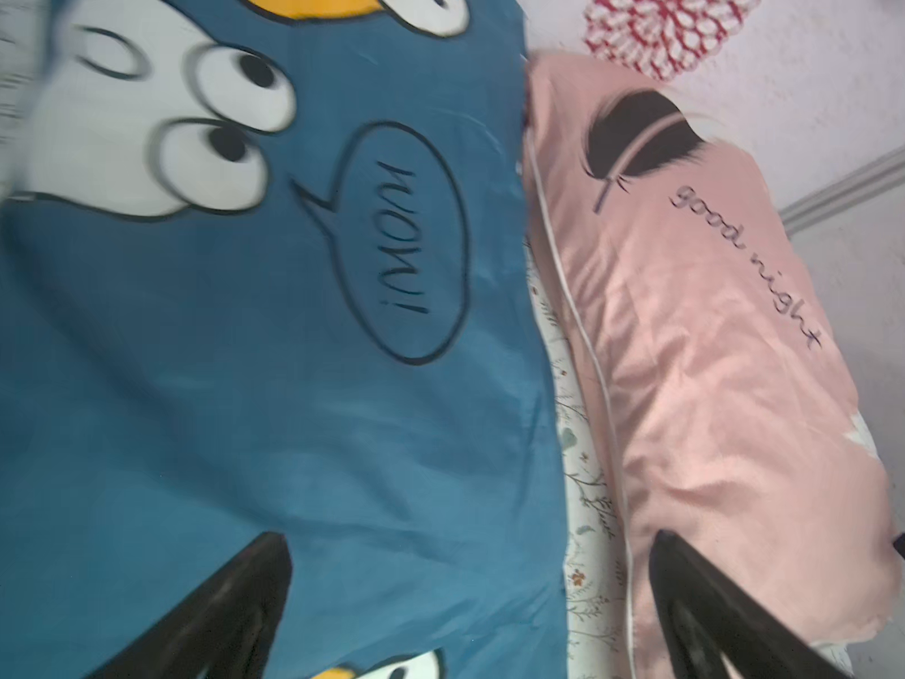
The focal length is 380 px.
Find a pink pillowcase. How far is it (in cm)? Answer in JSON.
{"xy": [739, 460], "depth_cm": 30.1}
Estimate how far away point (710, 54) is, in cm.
41.6
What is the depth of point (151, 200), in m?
0.20
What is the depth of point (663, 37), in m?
0.40
